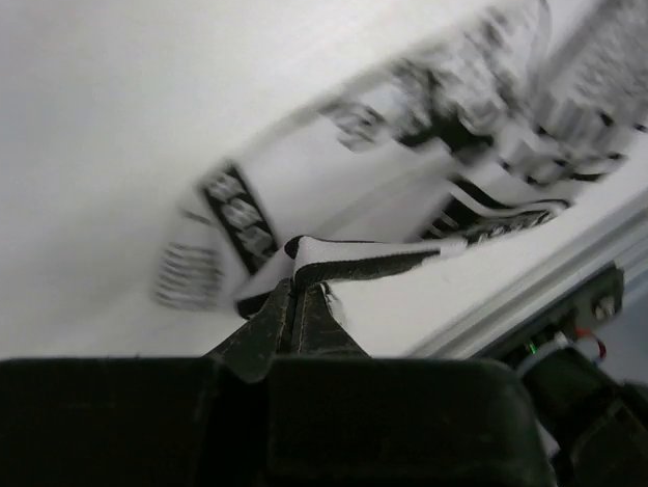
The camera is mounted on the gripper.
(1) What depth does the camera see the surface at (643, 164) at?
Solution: 269 millimeters
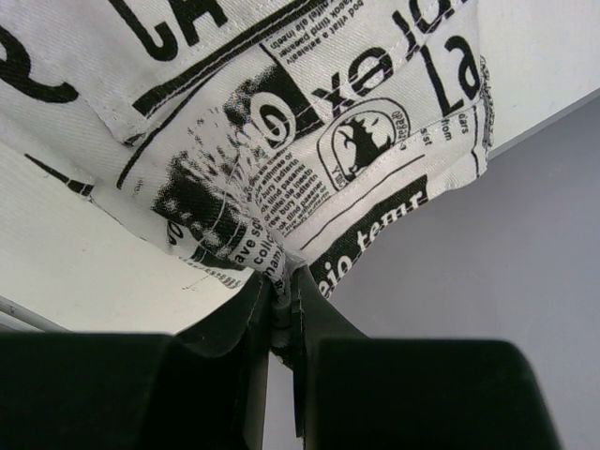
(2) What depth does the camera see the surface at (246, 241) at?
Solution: 139 millimeters
